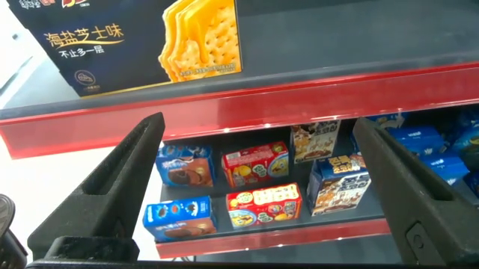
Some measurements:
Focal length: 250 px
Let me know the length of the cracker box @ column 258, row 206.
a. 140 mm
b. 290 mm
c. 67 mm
a
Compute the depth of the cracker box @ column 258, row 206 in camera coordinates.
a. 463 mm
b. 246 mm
a
